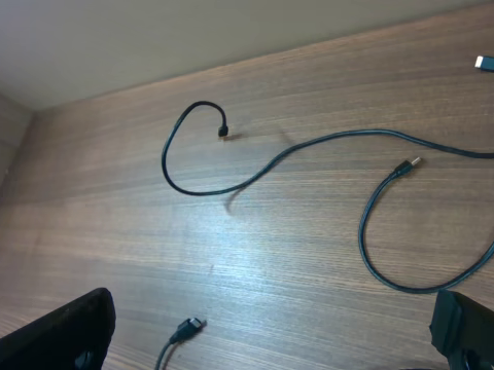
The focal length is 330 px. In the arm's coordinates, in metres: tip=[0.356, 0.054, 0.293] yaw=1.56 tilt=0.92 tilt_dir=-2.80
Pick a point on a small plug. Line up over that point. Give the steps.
Small plug: pixel (490, 63)
Where the gripper would land: (398, 324)
Error right in the picture ≈ 0.145 m
Error up in the picture ≈ 0.291 m
Picture right, in the arm's axes = (cos(yaw), sin(yaw)) = (cos(1.56), sin(1.56)) = (0.011, 1.000)
Picture up, in the arm's axes = (-sin(yaw), cos(yaw)) = (-1.000, 0.011)
Move = error right × picture right + error up × picture up = 0.145 × (0.011, 1.000) + 0.291 × (-1.000, 0.011) = (-0.289, 0.148) m
Target = tip + move = (0.356, 0.054) + (-0.289, 0.148) = (0.067, 0.202) m
Length of the move = √((-0.289)² + 0.148²) = 0.325 m
Lined up before moving (within 0.02 m)? 0.325 ≥ 0.02, so no
